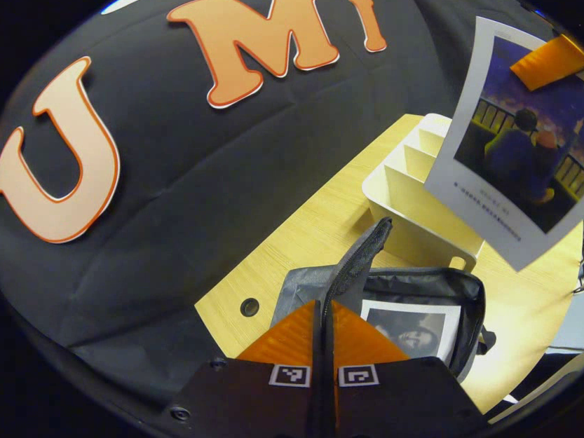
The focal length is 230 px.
distance camera to the bookshelf at (x=413, y=188) ... 0.41 meters
estimated 3D distance, the desk at (x=304, y=230) to the bookshelf at (x=413, y=188) ... 0.32 meters
which nearer pixel (x=189, y=310) or pixel (x=441, y=140) ... Pixel (x=441, y=140)
measured depth of pixel (x=202, y=216) ... 0.46 meters
